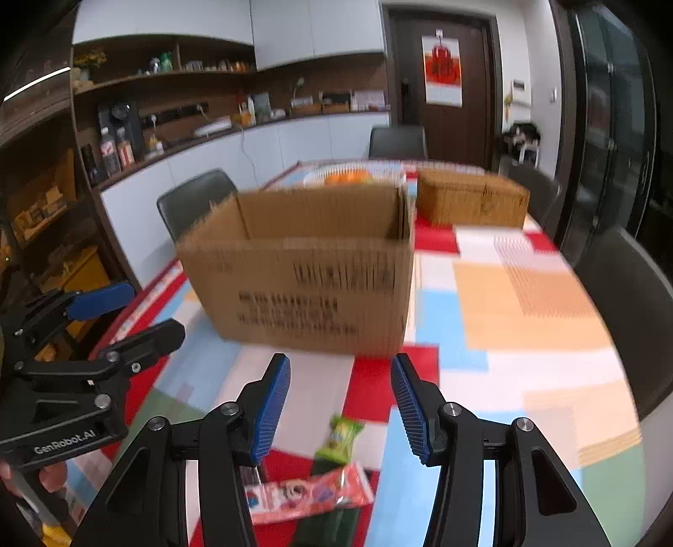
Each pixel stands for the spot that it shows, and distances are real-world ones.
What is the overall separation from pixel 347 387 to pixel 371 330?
69 millimetres

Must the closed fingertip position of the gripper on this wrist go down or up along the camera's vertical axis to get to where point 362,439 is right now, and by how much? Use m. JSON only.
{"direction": "down", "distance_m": 0.103}

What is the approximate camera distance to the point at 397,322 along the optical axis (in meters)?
0.234

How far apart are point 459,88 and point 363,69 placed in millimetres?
865

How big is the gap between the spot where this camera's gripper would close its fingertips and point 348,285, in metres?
0.092

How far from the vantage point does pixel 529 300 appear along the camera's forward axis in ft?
1.065

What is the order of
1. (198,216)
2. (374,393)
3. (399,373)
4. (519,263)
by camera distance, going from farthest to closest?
(198,216)
(519,263)
(374,393)
(399,373)

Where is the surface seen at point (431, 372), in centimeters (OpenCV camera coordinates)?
(9.9, 9.0, 26.1)

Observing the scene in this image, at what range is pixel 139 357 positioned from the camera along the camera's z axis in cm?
9.5

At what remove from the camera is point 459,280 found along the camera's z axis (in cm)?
37.7

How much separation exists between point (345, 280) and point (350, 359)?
0.381 ft

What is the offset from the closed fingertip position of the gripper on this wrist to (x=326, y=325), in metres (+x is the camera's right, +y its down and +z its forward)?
(-0.015, -0.002, 0.124)

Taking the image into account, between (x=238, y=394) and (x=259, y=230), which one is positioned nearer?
(x=238, y=394)

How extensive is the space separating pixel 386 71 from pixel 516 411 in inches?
91.16

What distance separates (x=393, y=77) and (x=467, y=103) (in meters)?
0.707

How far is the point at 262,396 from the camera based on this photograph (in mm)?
88

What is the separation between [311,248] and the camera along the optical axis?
0.195 m

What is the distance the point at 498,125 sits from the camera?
5.148 ft

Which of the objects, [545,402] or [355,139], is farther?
[355,139]

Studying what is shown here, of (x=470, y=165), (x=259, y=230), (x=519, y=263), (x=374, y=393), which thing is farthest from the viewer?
(x=470, y=165)

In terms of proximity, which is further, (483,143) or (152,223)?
(483,143)

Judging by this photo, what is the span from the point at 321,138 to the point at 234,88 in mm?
996

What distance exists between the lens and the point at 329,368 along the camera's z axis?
28.0 centimetres

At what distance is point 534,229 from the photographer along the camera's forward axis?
49.3 centimetres

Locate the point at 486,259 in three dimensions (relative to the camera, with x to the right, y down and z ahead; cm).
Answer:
(26.2, -5.4, 41.3)

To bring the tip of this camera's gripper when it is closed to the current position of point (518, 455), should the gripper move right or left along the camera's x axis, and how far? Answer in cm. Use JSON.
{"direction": "right", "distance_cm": 5.3}

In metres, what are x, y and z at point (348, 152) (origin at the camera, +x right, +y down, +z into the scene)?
(0.057, -1.065, 1.822)
